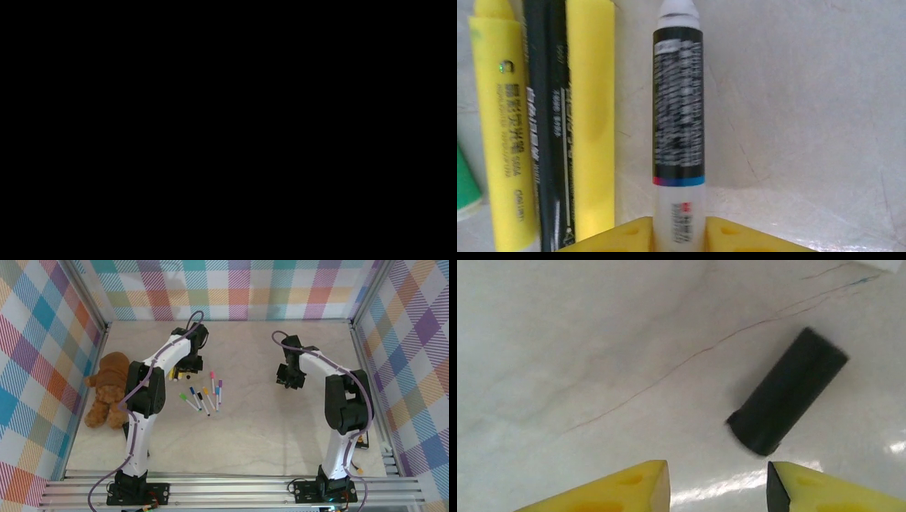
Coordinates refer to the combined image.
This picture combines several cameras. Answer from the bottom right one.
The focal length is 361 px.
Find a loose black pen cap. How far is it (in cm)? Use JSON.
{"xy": [790, 390], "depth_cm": 10.0}
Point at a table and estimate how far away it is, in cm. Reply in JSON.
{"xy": [562, 260], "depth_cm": 11.0}
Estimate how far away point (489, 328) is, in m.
0.12
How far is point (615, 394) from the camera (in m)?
0.12
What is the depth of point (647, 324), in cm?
11.2
